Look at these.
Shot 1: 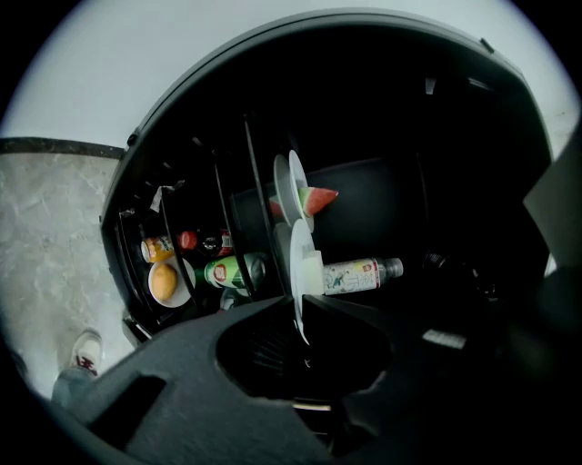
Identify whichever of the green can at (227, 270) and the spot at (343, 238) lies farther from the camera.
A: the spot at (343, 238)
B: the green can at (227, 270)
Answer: A
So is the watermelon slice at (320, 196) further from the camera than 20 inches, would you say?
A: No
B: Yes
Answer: A
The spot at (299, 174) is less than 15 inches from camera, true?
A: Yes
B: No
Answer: A
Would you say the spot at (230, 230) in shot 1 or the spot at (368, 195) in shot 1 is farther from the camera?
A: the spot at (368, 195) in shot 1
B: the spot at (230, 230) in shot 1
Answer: A
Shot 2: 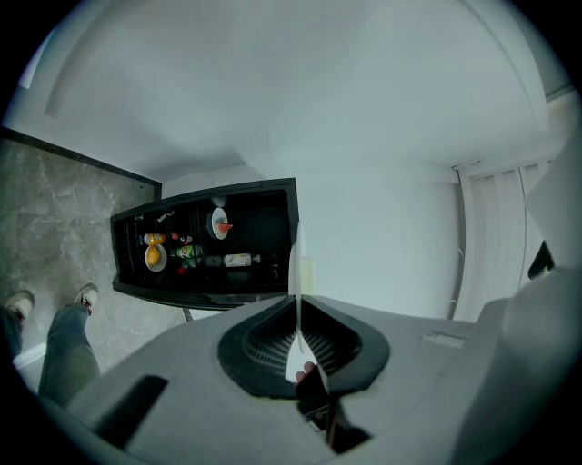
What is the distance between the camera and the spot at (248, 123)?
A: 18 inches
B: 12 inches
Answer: A
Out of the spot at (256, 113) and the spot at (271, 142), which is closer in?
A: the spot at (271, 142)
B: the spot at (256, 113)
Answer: B
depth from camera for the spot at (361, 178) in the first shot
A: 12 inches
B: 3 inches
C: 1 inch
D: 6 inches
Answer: A
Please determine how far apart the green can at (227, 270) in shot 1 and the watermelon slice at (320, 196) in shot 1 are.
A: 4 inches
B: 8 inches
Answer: B
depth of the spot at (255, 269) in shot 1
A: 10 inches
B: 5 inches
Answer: A
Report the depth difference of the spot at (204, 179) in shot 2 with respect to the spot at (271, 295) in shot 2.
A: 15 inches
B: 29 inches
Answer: A
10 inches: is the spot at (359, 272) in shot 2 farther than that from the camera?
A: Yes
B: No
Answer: A
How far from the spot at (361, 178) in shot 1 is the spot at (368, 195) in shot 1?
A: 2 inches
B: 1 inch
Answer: A
